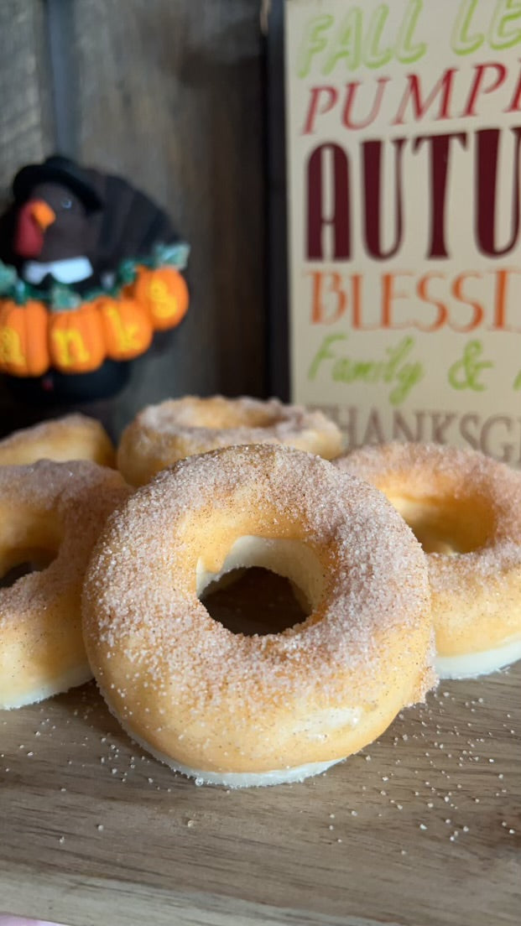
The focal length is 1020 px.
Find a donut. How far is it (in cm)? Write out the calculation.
Pixel: (268, 673)
Edges: (85, 620), (427, 614)
Apparent size = √((427 - 85)² + (620 - 614)²) = 342 px
True size ≈ 9.1 cm
Depth = focal length × true size / apparent size = 1020 × 9.1 / 342 = 27.1 cm
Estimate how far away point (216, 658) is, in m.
0.267
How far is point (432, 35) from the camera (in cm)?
37.6
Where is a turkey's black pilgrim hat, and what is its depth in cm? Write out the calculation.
Pixel: (56, 176)
Edges: (17, 174), (94, 188)
Apparent size = √((94 - 17)² + (188 - 174)²) = 78 px
True size ≈ 2.9 cm
Depth = focal length × true size / apparent size = 1020 × 2.9 / 78 = 37.9 cm
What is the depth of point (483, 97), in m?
0.374
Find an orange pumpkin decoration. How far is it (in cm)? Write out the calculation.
Pixel: (77, 339)
Edges: (75, 372), (78, 305)
Apparent size = √((78 - 75)² + (372 - 305)²) = 67 px
True size ≈ 2.6 cm
Depth = focal length × true size / apparent size = 1020 × 2.6 / 67 = 39.6 cm
